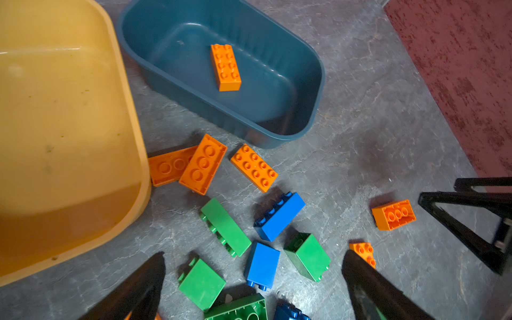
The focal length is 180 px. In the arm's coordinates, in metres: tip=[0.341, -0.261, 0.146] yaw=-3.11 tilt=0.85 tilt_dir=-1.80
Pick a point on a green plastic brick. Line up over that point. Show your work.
Green plastic brick: at (232, 237)
Spot straight below the gripper: (223, 245)
Offset right in the image ≈ 0.007 m
Offset up in the image ≈ 0.009 m
Image right, in the arm's axes = (cos(yaw), sin(yaw)) = (cos(-3.11), sin(-3.11)) = (-1.000, -0.032)
Image up, in the arm's axes = (-sin(yaw), cos(yaw)) = (0.032, -1.000)
Move = offset right × image right + offset up × image up = 0.007 × (-1.000, -0.032) + 0.009 × (0.032, -1.000) = (-0.007, -0.009) m
New position = tip + move = (0.341, -0.261) + (-0.007, -0.009) = (0.334, -0.270) m
Distance to move = √((-0.007)² + (-0.009)²) = 0.011 m
Lined up before moving (within 0.02 m)? 0.011 < 0.02, so yes
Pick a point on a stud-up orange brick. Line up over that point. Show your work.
Stud-up orange brick: at (223, 55)
Spot straight below the gripper: (223, 245)
Offset right in the image ≈ -0.014 m
Offset up in the image ≈ 0.246 m
Image right, in the arm's axes = (cos(yaw), sin(yaw)) = (cos(-3.11), sin(-3.11)) = (-1.000, -0.032)
Image up, in the arm's axes = (-sin(yaw), cos(yaw)) = (0.032, -1.000)
Move = offset right × image right + offset up × image up = -0.014 × (-1.000, -0.032) + 0.246 × (0.032, -1.000) = (0.022, -0.246) m
New position = tip + move = (0.341, -0.261) + (0.022, -0.246) = (0.363, -0.507) m
Distance to move = √(0.022² + (-0.246)²) = 0.247 m
Lined up before moving (within 0.02 m)? 0.247 ≥ 0.02, so no
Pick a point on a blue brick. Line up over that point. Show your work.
Blue brick: at (280, 216)
Spot straight below the gripper: (223, 245)
Offset right in the image ≈ 0.065 m
Offset up in the image ≈ 0.029 m
Image right, in the arm's axes = (cos(yaw), sin(yaw)) = (cos(-3.11), sin(-3.11)) = (-1.000, -0.032)
Image up, in the arm's axes = (-sin(yaw), cos(yaw)) = (0.032, -1.000)
Move = offset right × image right + offset up × image up = 0.065 × (-1.000, -0.032) + 0.029 × (0.032, -1.000) = (-0.064, -0.031) m
New position = tip + move = (0.341, -0.261) + (-0.064, -0.031) = (0.277, -0.292) m
Distance to move = √((-0.064)² + (-0.031)²) = 0.071 m
Lined up before moving (within 0.02 m)? 0.071 ≥ 0.02, so no
